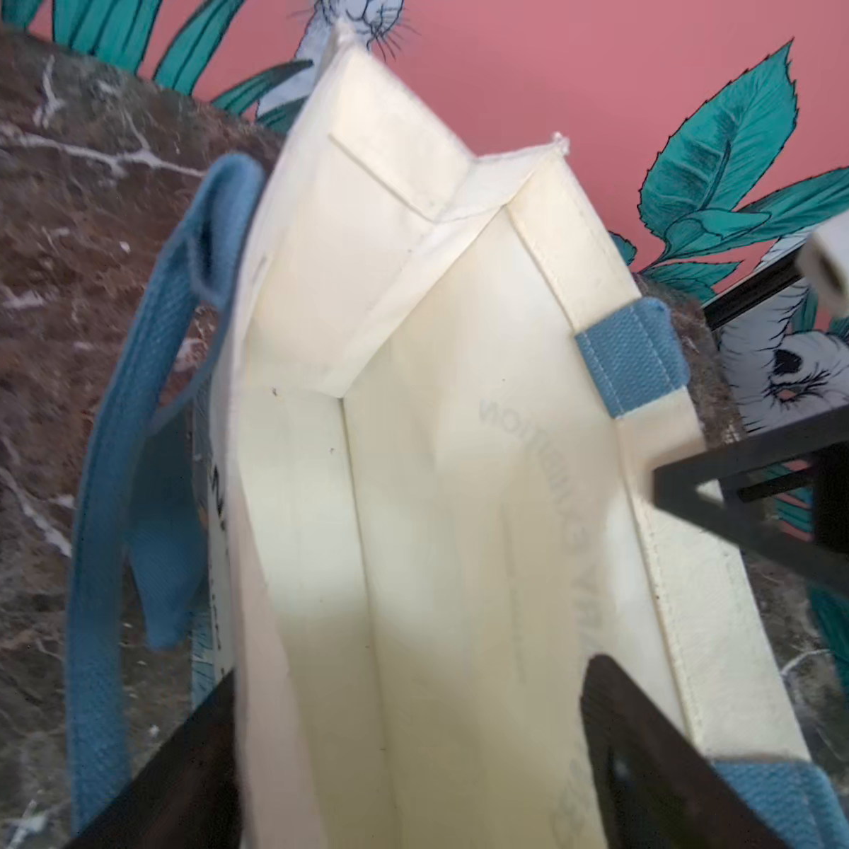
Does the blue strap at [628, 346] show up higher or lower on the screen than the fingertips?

higher

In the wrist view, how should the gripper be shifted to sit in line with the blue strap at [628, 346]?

right by 8.0 centimetres, up by 2.6 centimetres

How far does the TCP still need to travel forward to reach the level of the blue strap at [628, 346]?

around 11.3 centimetres

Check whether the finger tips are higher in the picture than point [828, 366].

no

